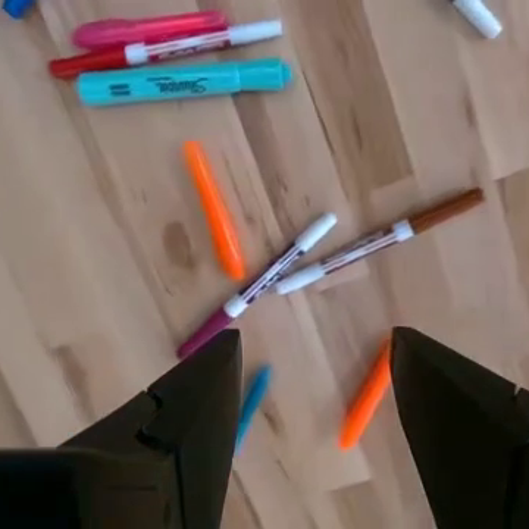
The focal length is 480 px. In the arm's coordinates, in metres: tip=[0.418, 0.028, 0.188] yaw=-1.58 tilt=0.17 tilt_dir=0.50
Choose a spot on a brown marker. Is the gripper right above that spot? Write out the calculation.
Brown marker: at (381, 244)
Spot straight below the gripper: (318, 231)
Offset right in the picture ≈ 0.039 m
Offset up in the picture ≈ -0.009 m
Picture right, in the arm's axes = (cos(yaw), sin(yaw)) = (cos(-1.58), sin(-1.58)) = (-0.009, -1.000)
Picture up, in the arm's axes = (-sin(yaw), cos(yaw)) = (1.000, -0.009)
Move = offset right · picture right + offset up · picture up = 0.039 · (-0.009, -1.000) + (-0.009) · (1.000, -0.009) = (-0.009, -0.039) m
Goal = tip + move = (0.418, 0.028) + (-0.009, -0.039) = (0.409, -0.011) m
Length of the move = √((-0.009)² + (-0.039)²) = 0.040 m
Lined up (within 0.02 m)? 0.040 ≥ 0.02, so no
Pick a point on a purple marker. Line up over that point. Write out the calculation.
Purple marker: at (272, 275)
Spot straight below the gripper: (318, 231)
Offset right in the picture ≈ -0.029 m
Offset up in the picture ≈ -0.029 m
Picture right, in the arm's axes = (cos(yaw), sin(yaw)) = (cos(-1.58), sin(-1.58)) = (-0.009, -1.000)
Picture up, in the arm's axes = (-sin(yaw), cos(yaw)) = (1.000, -0.009)
Move = offset right · picture right + offset up · picture up = -0.029 · (-0.009, -1.000) + (-0.029) · (1.000, -0.009) = (-0.029, 0.029) m
Goal = tip + move = (0.418, 0.028) + (-0.029, 0.029) = (0.389, 0.057) m
Length of the move = √((-0.029)² + 0.029²) = 0.041 m
Lined up before the move (within 0.02 m)? 0.041 ≥ 0.02, so no
